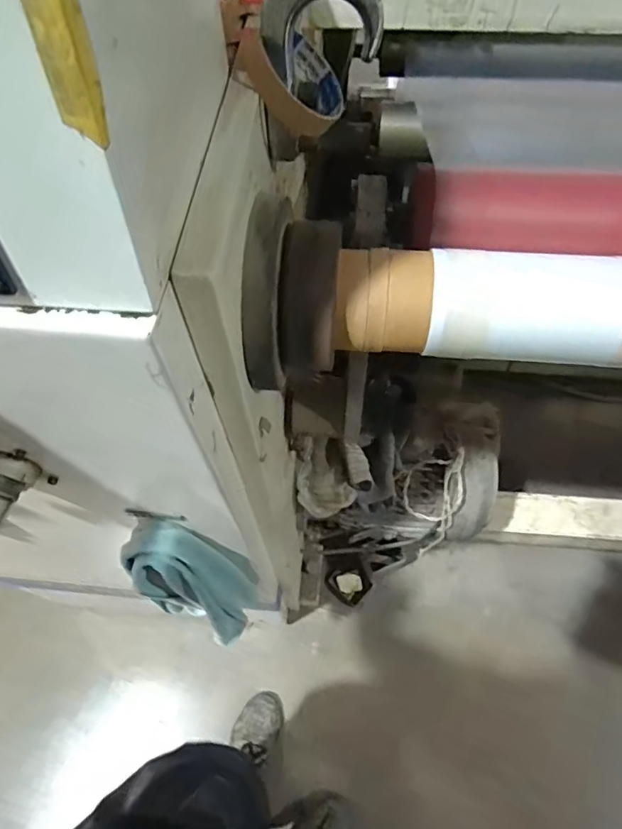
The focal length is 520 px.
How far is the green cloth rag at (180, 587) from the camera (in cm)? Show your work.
Edges: (120, 550), (247, 622)
Actual span ~ 19.6 cm
Apparent span = sqrt((247 - 120)**2 + (622 - 550)**2) = 146 px
Distance = focal length * actual span / apparent span = 520 * 19.6 / 146 = 69.8 cm
